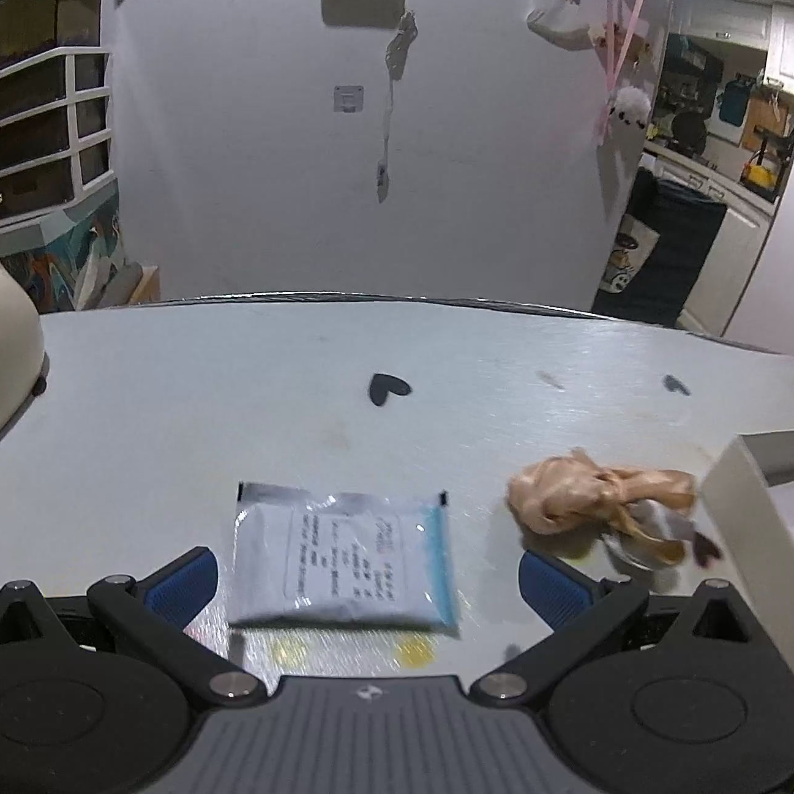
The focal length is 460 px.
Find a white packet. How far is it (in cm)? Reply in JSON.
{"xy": [343, 558], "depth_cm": 19.6}
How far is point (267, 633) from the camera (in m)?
0.176
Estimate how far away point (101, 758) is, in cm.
4.0
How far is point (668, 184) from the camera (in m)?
0.864
